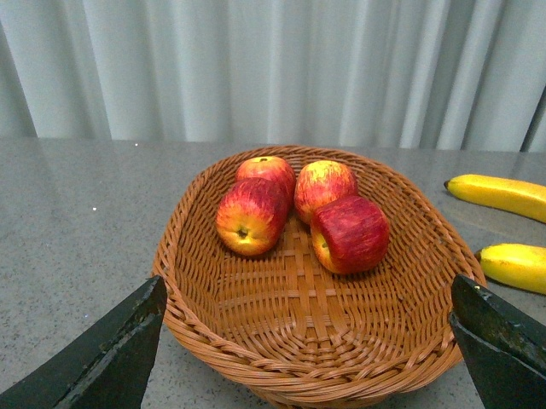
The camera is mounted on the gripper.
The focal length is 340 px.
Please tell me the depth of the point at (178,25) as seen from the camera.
In camera coordinates, the point at (178,25) has a depth of 57.2 cm.
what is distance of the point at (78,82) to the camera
From the viewpoint of this photo, the point at (78,82) is 65.4 cm away.
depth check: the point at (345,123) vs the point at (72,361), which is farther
Comparing how far the point at (345,123) and the point at (72,361) are from the camera, the farther is the point at (345,123).
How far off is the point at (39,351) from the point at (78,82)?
As the crow flies, the point at (78,82) to the point at (39,351) is 57.1 cm.
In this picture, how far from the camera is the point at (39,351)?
From where the picture was taken, the point at (39,351) is about 25.4 cm away.
